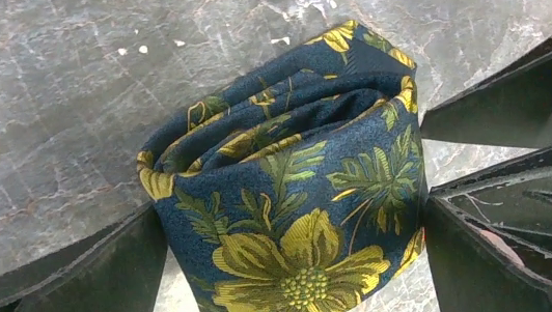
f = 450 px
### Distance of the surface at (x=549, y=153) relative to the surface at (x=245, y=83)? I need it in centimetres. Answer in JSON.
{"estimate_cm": 11.0}

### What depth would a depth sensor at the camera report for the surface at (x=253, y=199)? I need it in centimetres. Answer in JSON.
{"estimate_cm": 11.6}

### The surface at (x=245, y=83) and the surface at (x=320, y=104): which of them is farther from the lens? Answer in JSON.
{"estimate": "surface at (x=245, y=83)"}

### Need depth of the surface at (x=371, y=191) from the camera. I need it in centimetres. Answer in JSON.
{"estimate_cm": 12.8}

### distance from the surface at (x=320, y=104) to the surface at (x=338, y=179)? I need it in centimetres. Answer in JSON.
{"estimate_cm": 3.5}

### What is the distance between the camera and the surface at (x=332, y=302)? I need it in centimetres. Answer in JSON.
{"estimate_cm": 13.3}

